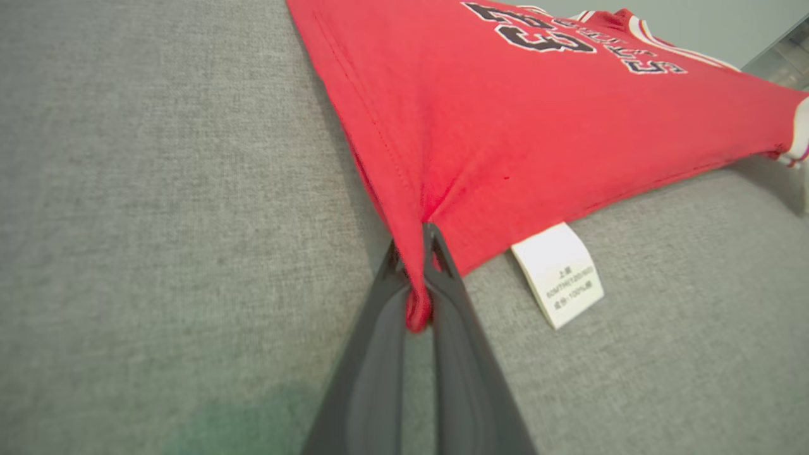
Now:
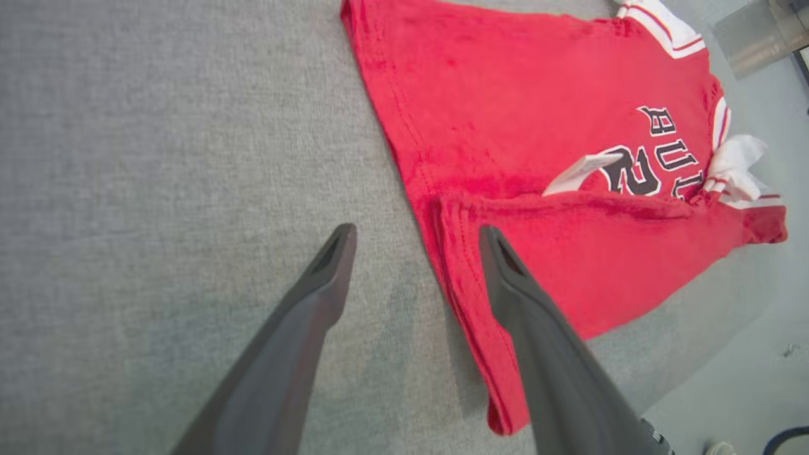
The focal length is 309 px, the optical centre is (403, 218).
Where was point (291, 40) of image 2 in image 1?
[259, 231]
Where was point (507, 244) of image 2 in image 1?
moved
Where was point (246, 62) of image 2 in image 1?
[182, 286]
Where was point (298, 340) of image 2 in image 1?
moved
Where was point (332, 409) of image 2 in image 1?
out of view
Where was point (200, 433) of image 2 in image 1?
on the gripper
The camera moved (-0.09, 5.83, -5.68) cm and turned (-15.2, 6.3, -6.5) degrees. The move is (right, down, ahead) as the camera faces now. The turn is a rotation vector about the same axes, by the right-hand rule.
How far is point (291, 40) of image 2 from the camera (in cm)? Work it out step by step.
In image 1: (259, 231)
Lens distortion: small
Without the rotation = (259, 231) rotated by (15.2, -6.3, 6.5) degrees = (214, 126)
Disparity in y = 126 - 40 = 86 px
Pixels from centre = 126 - 218 = -92 px
Depth = (focal length · move down - pixels from centre · move ahead) / disparity = (309 · 5.83 - (-92) · (-5.68)) / 86 = (1801.47 - 522.56) / 86 = 1278.91 / 86 = 14.9 cm
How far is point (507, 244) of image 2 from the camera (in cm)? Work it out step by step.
In image 1: it moved, so can't triangulate
Depth ≈ 9.4 cm
